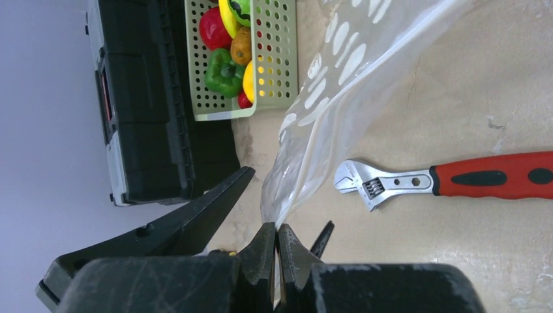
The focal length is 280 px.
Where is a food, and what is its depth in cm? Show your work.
Position in the image: (240, 47)
Edges: (240, 28), (240, 64)
Size in pixels = 64 - 28 = 36 px
Real size ~ 5.2 cm
Depth = focal length * real size / size in pixels = 280 * 5.2 / 36 = 40.4 cm
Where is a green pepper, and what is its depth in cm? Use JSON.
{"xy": [224, 79], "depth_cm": 45.7}
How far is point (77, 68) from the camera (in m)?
0.658
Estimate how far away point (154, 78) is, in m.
0.484
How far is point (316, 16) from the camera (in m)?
0.376
